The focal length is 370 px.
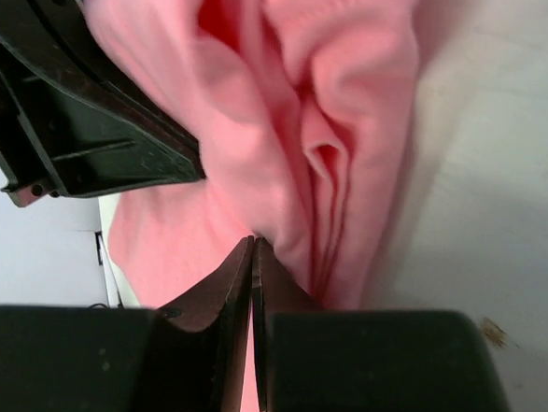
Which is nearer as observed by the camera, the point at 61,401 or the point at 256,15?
the point at 61,401

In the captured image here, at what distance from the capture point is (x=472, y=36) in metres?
0.07

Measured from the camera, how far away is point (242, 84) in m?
0.10

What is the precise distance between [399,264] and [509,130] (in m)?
0.04

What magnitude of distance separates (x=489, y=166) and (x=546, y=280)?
0.02 m

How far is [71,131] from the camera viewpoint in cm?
18.6

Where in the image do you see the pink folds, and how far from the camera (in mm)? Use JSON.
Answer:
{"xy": [344, 95], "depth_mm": 85}

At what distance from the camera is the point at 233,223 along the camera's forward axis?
0.15 m

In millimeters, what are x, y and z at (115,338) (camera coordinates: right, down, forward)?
(-14, 12, 33)

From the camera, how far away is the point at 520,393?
75 mm

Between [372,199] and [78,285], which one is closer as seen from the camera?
[372,199]

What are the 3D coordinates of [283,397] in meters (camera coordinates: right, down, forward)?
(0.001, 0.016, 0.031)

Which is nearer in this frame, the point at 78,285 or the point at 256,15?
the point at 256,15

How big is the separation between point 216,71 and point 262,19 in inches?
0.73

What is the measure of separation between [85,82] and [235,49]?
0.10 m

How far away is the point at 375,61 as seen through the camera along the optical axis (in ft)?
0.26

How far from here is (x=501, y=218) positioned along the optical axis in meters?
0.07

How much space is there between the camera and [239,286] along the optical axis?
0.308 ft
